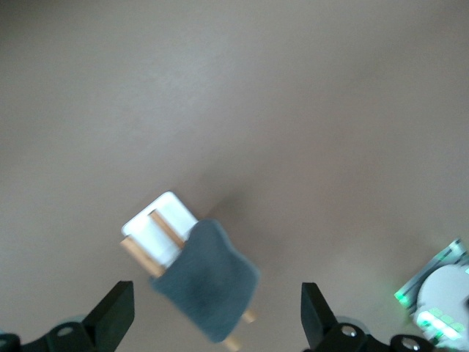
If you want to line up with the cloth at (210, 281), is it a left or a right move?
left

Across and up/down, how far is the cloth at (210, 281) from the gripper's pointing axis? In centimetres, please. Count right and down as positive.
(-2.8, 10.9)

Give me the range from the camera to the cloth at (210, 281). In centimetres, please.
41.4

